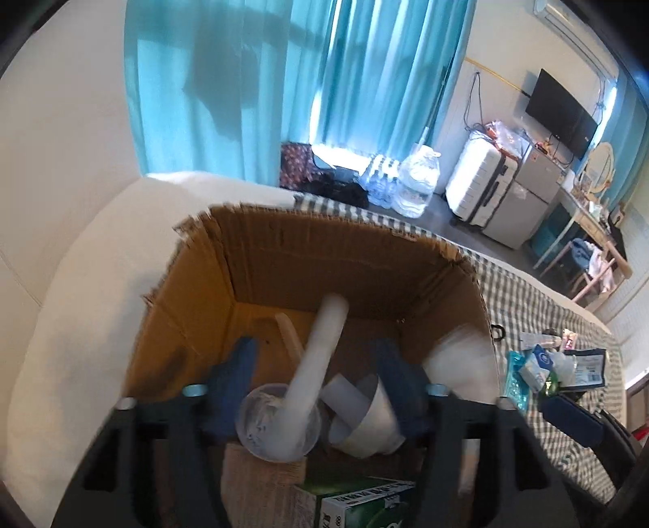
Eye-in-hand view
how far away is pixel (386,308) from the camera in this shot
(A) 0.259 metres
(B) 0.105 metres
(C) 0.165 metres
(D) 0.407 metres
A
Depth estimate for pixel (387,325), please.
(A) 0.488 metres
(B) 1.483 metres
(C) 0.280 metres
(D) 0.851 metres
C
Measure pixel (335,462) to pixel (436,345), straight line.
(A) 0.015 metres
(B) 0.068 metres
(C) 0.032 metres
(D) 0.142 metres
D
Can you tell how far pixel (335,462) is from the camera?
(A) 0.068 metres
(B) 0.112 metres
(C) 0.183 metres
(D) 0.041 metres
C
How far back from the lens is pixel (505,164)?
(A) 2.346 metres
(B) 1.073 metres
B
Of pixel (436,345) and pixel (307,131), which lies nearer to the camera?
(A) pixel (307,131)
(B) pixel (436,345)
B
